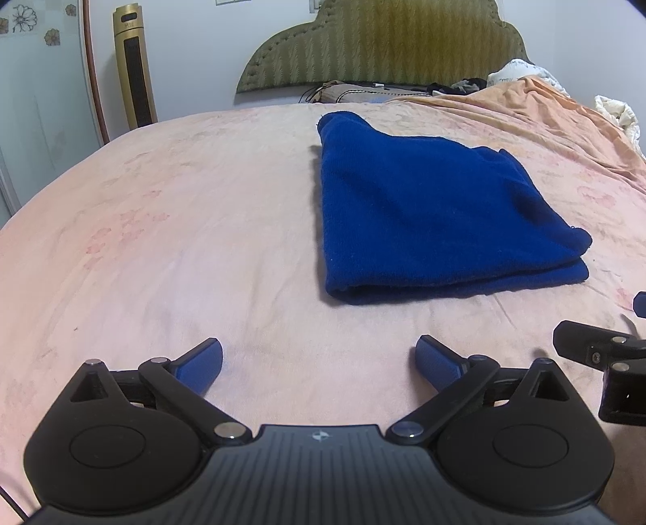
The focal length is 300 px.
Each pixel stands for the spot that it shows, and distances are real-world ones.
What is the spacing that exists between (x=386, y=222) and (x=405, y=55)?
154.9 cm

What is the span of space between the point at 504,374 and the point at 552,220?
190mm

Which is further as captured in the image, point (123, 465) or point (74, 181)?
point (74, 181)

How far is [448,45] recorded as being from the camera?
3.981 feet

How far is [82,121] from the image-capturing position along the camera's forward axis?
955 mm

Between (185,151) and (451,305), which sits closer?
(451,305)

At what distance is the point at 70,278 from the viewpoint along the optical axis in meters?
0.191

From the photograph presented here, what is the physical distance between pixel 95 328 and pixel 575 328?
0.272 meters

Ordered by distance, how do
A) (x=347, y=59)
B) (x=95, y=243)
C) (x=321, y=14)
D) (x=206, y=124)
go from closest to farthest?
(x=95, y=243) < (x=206, y=124) < (x=321, y=14) < (x=347, y=59)

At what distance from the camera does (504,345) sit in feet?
0.456

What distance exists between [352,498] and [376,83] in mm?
1632

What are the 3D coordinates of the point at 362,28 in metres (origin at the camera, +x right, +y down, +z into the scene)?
(0.202, -1.167, 1.122)

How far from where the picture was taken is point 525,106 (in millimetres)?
573

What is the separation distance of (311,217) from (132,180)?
28.0cm

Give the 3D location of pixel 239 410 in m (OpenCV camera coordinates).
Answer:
(-0.036, 0.063, 0.121)

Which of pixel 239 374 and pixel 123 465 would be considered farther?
pixel 239 374

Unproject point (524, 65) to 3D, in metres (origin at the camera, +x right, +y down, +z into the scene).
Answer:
(0.643, -0.640, 0.627)

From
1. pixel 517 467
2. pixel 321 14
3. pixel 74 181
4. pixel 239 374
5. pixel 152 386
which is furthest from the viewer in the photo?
pixel 321 14

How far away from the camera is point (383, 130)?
0.449 metres

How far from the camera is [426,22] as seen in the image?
1.121 meters

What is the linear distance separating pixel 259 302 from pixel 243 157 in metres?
0.264

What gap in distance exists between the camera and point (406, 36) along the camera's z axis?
1.170 metres

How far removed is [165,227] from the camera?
240mm
